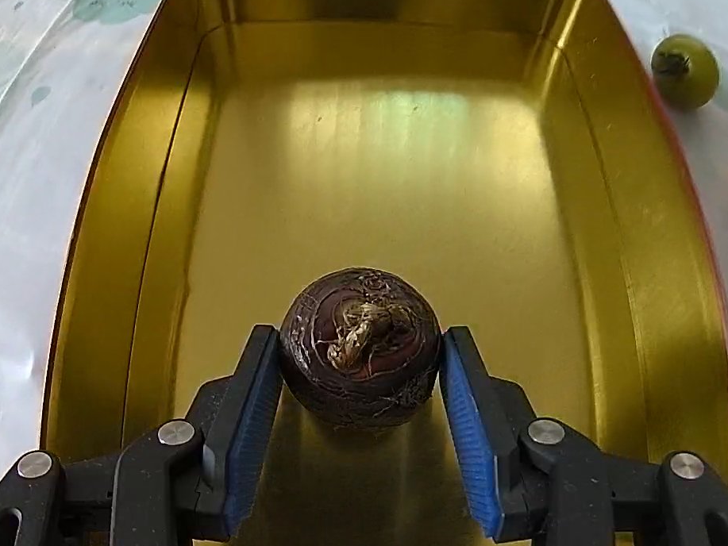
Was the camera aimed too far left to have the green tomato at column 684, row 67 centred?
yes

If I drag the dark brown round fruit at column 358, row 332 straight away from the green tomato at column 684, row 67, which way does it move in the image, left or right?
left

